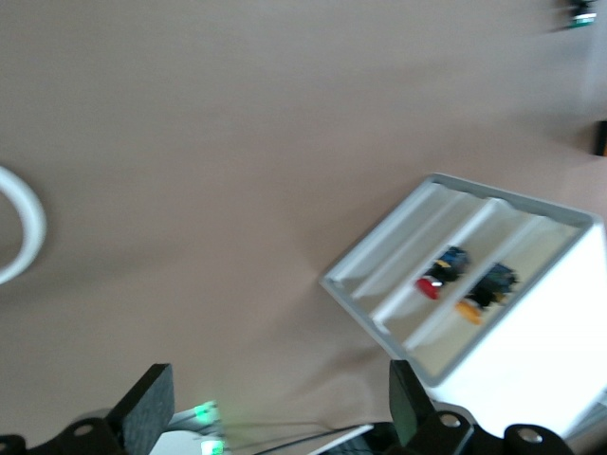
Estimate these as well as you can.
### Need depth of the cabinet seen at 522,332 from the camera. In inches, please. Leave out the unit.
17.0

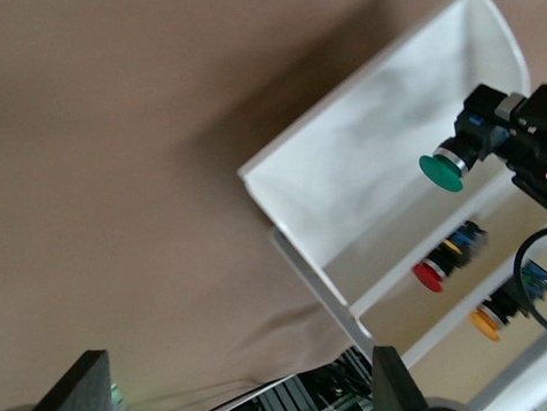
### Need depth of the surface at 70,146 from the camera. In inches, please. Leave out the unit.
14.5

